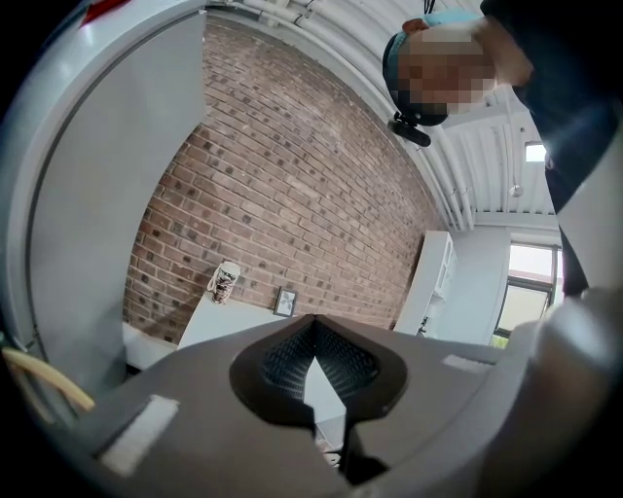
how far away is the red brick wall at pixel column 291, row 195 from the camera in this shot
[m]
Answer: 0.739
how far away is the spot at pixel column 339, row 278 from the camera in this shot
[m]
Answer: 0.948
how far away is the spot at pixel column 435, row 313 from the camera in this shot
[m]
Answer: 1.492
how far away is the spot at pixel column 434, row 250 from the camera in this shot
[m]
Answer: 1.282
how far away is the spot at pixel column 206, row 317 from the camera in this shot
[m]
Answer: 0.418
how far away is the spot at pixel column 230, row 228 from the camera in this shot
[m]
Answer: 0.621
